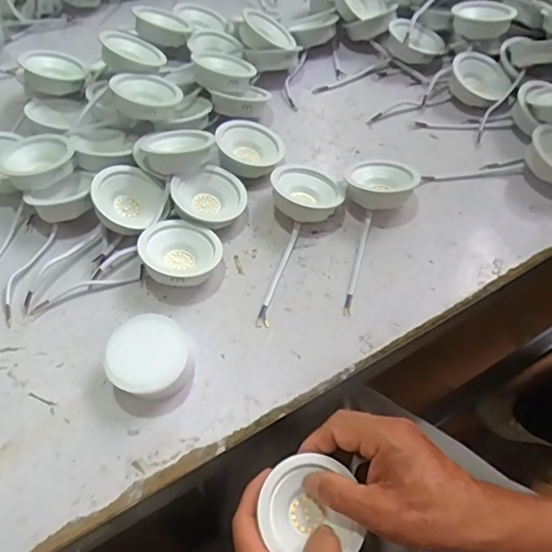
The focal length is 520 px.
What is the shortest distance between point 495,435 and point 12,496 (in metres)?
1.002

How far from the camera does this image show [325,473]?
35.0 cm

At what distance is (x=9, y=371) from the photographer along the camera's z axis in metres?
0.422

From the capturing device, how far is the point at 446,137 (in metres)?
0.569

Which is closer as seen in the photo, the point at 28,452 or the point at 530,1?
the point at 28,452

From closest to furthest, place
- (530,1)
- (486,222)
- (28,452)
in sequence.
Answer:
(28,452), (486,222), (530,1)

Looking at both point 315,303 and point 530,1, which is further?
point 530,1

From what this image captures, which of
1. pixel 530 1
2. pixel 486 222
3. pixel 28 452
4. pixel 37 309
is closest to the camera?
pixel 28 452

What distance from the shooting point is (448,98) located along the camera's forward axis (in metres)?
0.600

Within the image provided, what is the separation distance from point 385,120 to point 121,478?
1.478 feet

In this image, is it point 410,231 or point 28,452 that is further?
point 410,231

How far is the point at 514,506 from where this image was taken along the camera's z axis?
1.054 ft

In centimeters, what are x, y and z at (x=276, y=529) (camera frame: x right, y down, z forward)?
(0.0, 16.4, 33.6)

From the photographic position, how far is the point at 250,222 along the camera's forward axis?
0.507m

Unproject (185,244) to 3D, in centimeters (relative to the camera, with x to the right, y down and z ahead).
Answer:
(-8.2, -2.9, 46.9)

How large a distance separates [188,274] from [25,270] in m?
0.161

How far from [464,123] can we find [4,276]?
50.0cm

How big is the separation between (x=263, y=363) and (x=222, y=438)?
0.221 feet

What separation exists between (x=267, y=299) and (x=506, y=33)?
45.3 cm

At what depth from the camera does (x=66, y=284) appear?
1.512 ft

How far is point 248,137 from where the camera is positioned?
1.785 ft

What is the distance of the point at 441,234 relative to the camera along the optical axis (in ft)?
1.621

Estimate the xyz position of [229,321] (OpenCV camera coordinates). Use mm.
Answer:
(-40, 39, 444)
